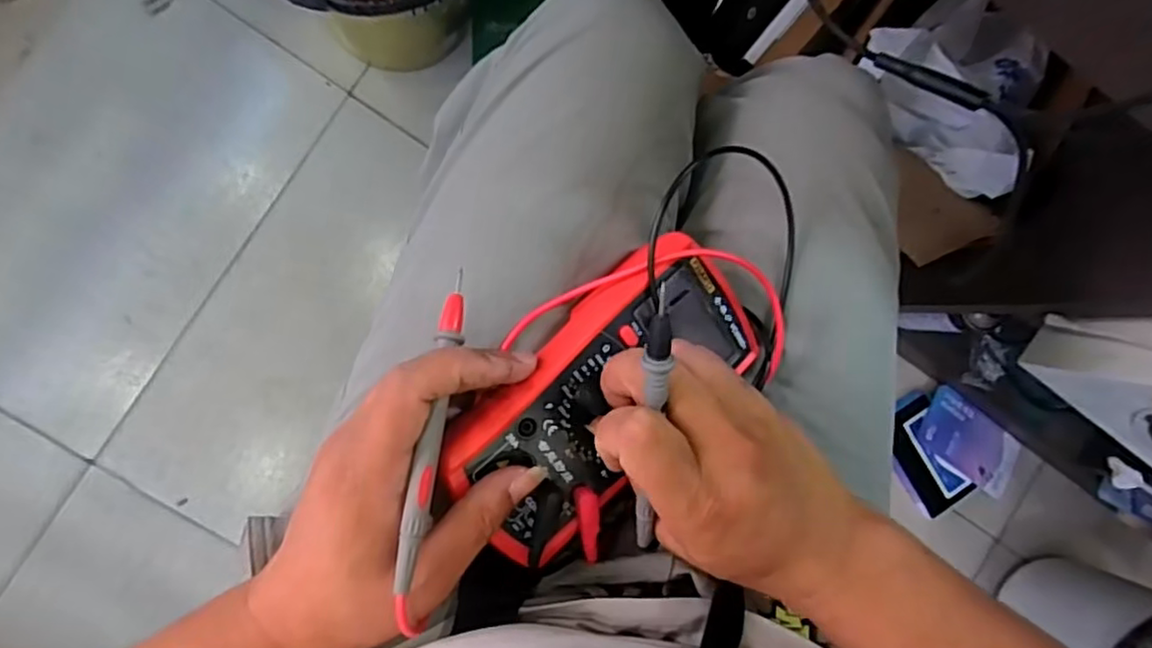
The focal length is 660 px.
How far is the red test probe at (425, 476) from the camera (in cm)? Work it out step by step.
Edge pixels: (459, 268), (409, 638)
True size ≈ 16.2 cm
Size in pixels = √((459 - 409)² + (638 - 268)²) = 373 px
Depth = focal length × true size / size in pixels = 660 × 16.2 / 373 = 28.7 cm
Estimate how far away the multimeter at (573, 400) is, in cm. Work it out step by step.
Edge pixels: (447, 499), (708, 254)
True size ≈ 18.5 cm
Size in pixels = √((708 - 447)² + (499 - 254)²) = 358 px
Depth = focal length × true size / size in pixels = 660 × 18.5 / 358 = 34.1 cm
